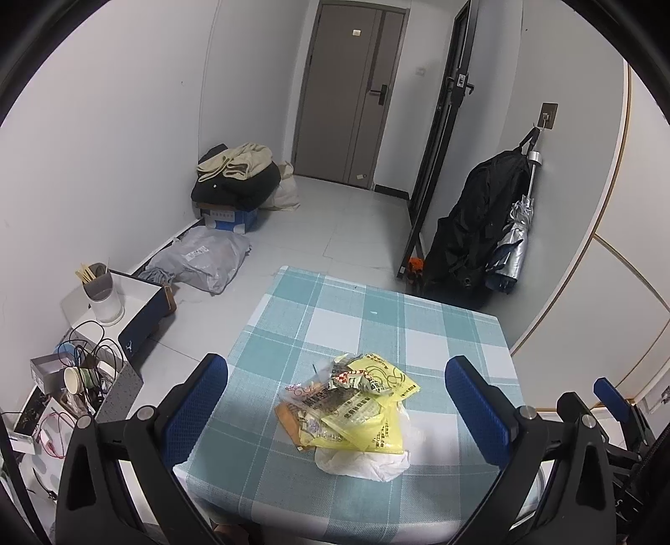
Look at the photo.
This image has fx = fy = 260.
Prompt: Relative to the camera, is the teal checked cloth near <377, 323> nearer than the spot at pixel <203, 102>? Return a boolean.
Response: True

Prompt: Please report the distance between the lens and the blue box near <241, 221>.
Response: I'd say 45.7 inches.

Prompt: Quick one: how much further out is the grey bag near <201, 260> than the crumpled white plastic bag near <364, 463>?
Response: The gap is 24.1 inches.

